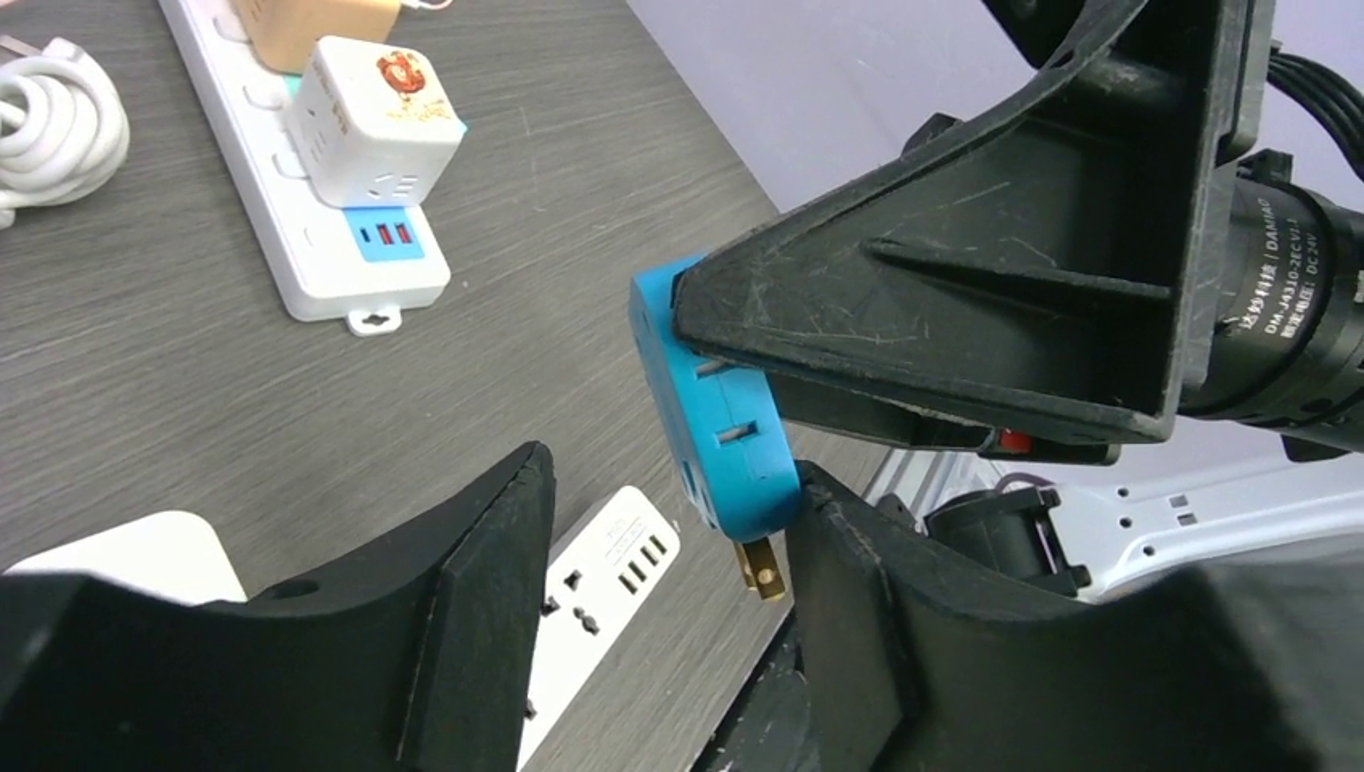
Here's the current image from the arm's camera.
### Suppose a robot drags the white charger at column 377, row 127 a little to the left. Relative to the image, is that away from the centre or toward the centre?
Away from the centre

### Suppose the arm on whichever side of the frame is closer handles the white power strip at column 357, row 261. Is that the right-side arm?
No

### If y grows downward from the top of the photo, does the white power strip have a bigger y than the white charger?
Yes

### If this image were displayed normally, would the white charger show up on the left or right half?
Left

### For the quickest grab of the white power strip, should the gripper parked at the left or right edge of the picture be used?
Left

